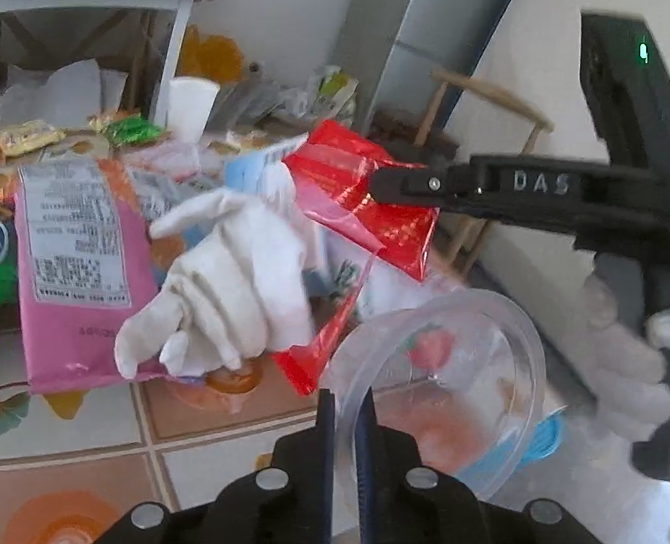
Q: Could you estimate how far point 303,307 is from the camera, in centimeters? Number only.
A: 20.9
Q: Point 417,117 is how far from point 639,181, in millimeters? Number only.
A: 1809
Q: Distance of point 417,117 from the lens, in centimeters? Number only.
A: 174.0
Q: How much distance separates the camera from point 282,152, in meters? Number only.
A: 0.287
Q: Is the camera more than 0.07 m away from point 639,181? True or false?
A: true
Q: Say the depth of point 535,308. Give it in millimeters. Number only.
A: 1358
